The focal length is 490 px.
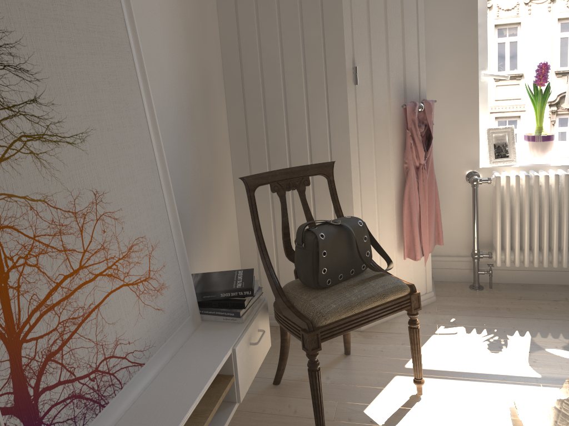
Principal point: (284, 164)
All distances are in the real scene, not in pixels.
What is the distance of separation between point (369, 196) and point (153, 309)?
4.22 ft

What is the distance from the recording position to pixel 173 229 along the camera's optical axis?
1.65 m

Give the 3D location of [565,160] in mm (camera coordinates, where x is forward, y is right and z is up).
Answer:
(2852, 1634, 22)

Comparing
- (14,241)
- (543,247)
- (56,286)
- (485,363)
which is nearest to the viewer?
(14,241)

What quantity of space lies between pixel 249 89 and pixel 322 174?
0.58 metres

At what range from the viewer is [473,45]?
8.92ft

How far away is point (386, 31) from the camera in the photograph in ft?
7.82

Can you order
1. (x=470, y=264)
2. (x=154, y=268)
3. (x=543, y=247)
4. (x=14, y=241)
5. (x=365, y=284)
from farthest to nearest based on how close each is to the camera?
(x=470, y=264) → (x=543, y=247) → (x=365, y=284) → (x=154, y=268) → (x=14, y=241)

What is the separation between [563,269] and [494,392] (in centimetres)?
121

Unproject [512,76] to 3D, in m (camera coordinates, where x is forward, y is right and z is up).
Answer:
(2.93, 1.36, 0.52)

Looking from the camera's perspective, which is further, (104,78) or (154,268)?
(154,268)

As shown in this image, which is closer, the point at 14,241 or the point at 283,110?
the point at 14,241

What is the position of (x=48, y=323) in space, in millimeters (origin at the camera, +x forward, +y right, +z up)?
(1074, -517, -351)

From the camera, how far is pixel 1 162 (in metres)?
1.01

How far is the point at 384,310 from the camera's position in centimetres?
181

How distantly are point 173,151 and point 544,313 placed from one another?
202 centimetres

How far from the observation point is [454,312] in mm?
2577

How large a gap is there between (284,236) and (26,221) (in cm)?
116

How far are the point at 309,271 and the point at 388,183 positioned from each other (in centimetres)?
85

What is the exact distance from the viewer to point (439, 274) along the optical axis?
2971mm

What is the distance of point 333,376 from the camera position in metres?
2.10

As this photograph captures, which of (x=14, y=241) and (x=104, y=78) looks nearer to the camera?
(x=14, y=241)

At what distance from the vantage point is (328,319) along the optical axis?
169 cm
